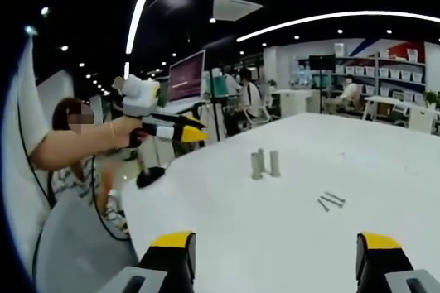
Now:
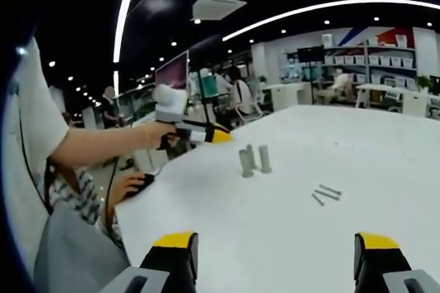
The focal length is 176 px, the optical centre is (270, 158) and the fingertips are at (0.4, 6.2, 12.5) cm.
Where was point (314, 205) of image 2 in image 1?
[319, 210]
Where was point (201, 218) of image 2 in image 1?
[208, 215]
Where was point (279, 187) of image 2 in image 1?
[286, 191]
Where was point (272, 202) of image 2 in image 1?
[279, 205]
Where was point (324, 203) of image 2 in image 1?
[329, 208]
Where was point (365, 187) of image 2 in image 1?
[368, 197]
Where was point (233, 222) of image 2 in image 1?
[240, 221]
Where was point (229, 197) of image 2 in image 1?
[238, 197]
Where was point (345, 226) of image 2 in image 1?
[347, 233]
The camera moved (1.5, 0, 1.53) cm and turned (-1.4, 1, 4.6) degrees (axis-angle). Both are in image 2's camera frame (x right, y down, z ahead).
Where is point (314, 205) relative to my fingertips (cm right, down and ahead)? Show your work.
Same point in image 1: (319, 210)
Lens distortion: small
Without the rotation = (319, 210) rotated by (1.4, -1, -4.6) degrees = (319, 201)
Parallax in x = 319 - 314 = 5 px, too small to triangulate
Depth by eye: about 29.5 cm
Right of the camera: about 7.6 cm
Down from the camera: about 8.2 cm
Offset = (right, down, depth) - fingertips = (7.6, 8.2, 29.5) - (0.4, 6.2, 12.5) = (7.2, 2.0, 17.0) cm
Between the fingers? no
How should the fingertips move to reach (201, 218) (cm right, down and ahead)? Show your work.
Same point in image 1: (208, 215)
Lens distortion: too large to triangulate
Depth by eye: about 29.6 cm
Right of the camera: about -12.7 cm
Down from the camera: about 11.1 cm
Offset = (right, down, depth) - fingertips = (-12.7, 11.1, 29.6) - (0.4, 6.2, 12.5) = (-13.1, 4.9, 17.1) cm
Between the fingers? no
